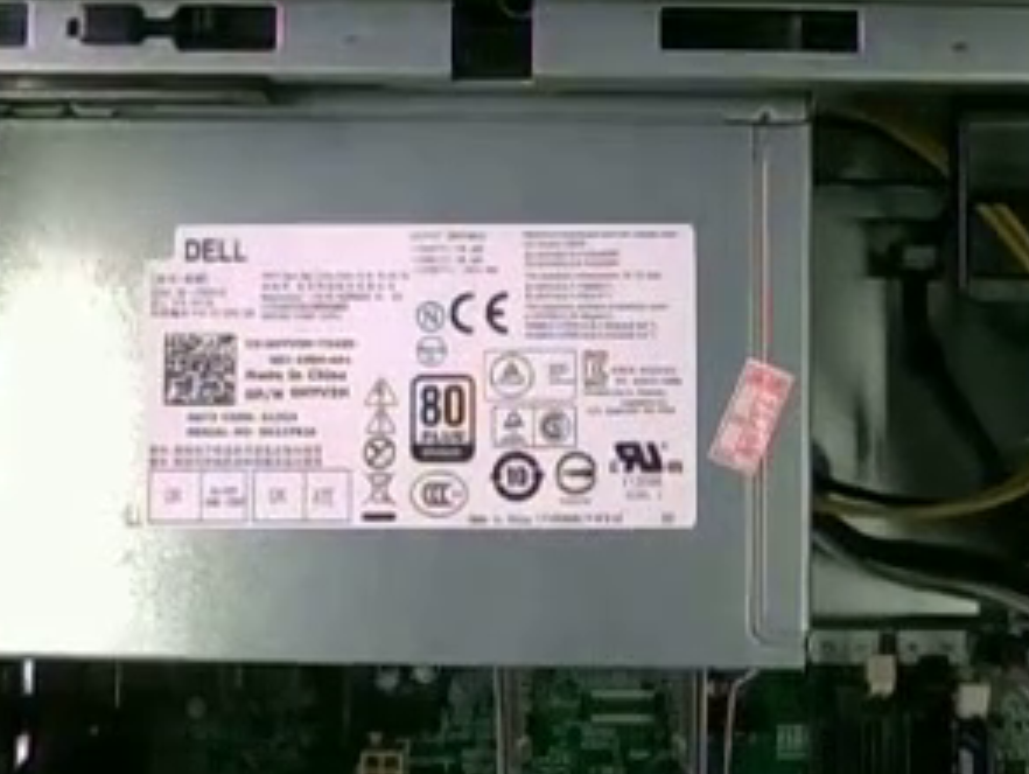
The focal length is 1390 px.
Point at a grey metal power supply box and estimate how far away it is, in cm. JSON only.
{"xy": [355, 383], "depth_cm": 19.3}
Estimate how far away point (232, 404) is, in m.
0.193
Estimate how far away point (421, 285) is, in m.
0.194
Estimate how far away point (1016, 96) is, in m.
0.191
